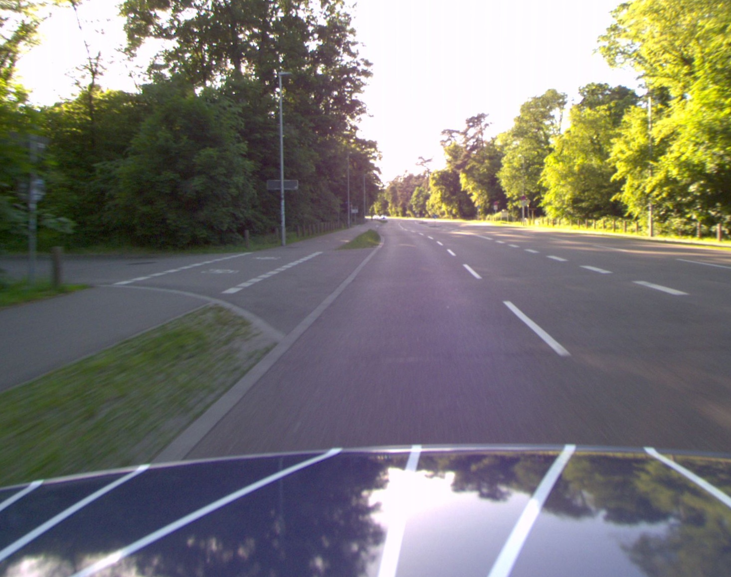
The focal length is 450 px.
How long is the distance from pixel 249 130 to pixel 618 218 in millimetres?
27116

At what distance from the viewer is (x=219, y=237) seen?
69.5 ft

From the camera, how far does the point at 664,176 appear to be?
74.8 feet

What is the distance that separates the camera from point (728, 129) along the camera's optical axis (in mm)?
16795

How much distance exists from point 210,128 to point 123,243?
5908 mm

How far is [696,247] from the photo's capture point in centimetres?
1475

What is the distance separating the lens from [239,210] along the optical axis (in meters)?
21.0

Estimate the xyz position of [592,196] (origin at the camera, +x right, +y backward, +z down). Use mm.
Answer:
(19258, -35865, -7739)

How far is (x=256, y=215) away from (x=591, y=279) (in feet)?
57.8

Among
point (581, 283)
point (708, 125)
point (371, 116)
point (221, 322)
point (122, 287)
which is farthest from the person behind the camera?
point (371, 116)

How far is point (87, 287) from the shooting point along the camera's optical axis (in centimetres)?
1110

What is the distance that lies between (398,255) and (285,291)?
8481 millimetres

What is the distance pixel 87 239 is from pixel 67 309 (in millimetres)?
13463

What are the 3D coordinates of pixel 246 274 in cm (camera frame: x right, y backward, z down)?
(-321, -1302, -47)

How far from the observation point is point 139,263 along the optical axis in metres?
16.4

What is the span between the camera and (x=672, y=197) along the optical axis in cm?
2345

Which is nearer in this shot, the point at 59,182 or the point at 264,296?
the point at 264,296

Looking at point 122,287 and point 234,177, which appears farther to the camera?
point 234,177

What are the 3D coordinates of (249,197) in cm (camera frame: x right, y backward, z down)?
(-526, -2125, -427)

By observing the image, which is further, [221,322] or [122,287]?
[122,287]

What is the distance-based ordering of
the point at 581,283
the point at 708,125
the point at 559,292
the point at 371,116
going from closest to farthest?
1. the point at 559,292
2. the point at 581,283
3. the point at 708,125
4. the point at 371,116

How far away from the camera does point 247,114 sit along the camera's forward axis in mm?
23986

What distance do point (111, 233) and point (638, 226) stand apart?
30886mm
